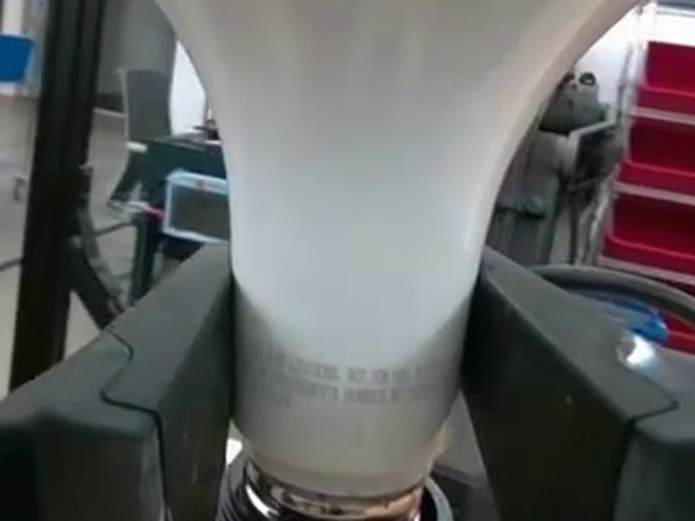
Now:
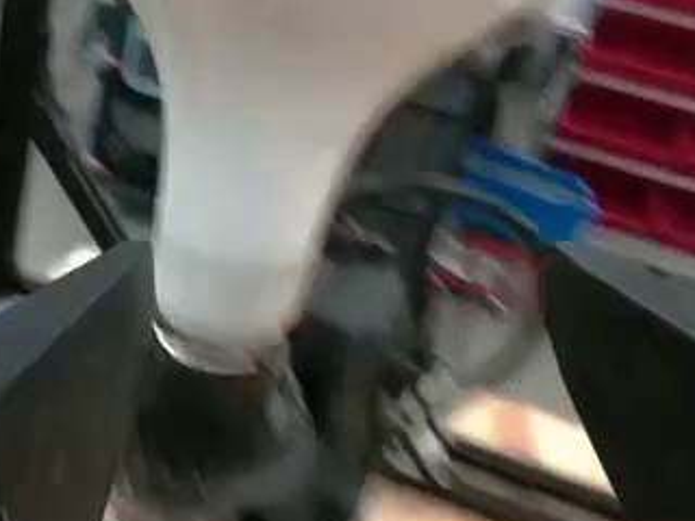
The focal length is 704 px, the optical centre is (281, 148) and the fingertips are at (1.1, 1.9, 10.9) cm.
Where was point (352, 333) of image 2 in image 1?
[471, 481]
